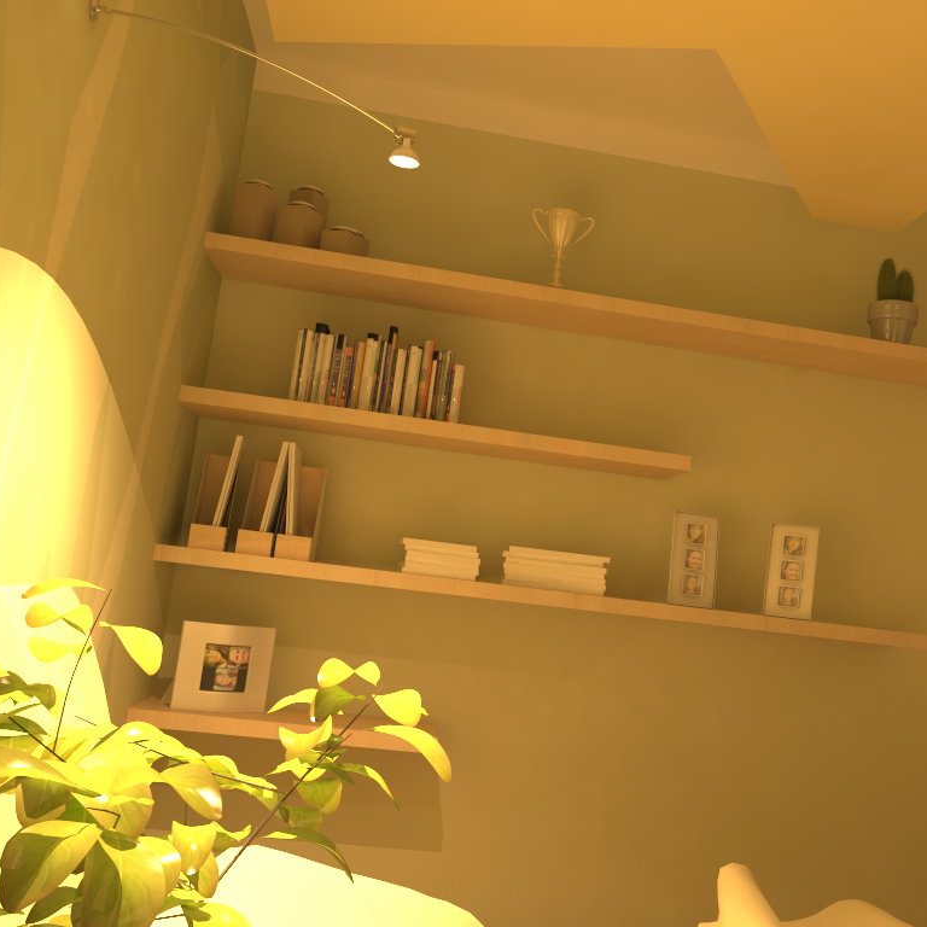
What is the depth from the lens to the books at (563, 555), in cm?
294.5
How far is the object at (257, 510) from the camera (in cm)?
282.6
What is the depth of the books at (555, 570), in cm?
293.3
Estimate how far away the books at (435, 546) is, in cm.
288.7
